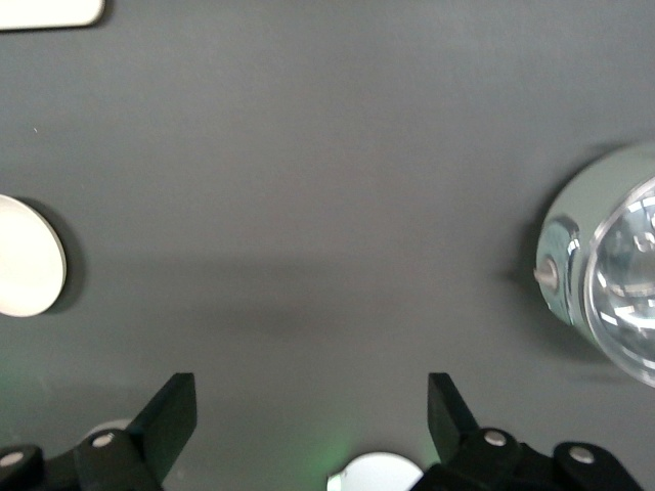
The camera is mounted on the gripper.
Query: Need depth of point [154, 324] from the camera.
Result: 24.9 in.
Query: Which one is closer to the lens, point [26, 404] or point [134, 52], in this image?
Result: Point [134, 52].
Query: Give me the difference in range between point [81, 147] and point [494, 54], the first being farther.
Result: 4.3 in.
